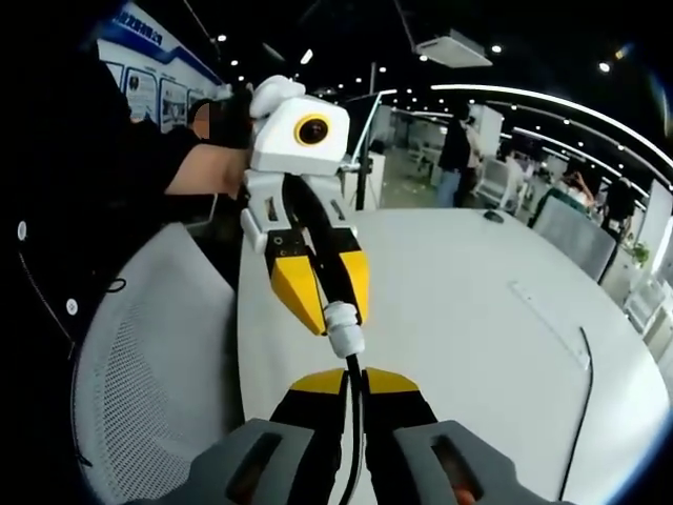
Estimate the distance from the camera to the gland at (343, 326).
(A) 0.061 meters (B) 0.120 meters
B
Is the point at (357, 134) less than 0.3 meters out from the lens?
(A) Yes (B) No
B
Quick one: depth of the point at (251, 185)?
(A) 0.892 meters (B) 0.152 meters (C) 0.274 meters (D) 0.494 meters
B
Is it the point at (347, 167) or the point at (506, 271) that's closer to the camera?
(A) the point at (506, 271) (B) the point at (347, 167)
A
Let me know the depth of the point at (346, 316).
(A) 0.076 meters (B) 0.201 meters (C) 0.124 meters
C
